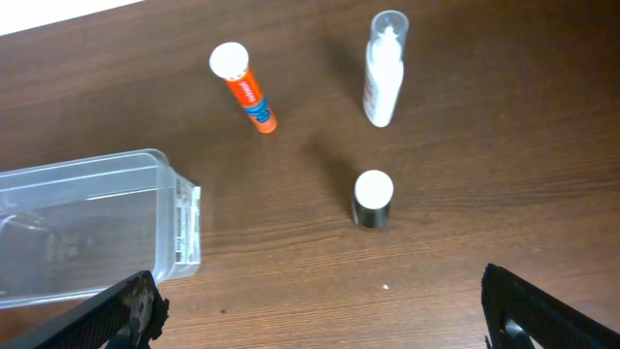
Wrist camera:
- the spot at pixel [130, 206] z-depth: 0.403 m.
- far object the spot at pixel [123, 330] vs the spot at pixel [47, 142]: The spot at pixel [47, 142].
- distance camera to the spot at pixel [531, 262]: 0.325 m.
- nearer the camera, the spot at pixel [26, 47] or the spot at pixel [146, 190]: The spot at pixel [146, 190].
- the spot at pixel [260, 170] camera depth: 0.393 m.
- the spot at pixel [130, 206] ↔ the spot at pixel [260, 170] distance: 0.176 m.
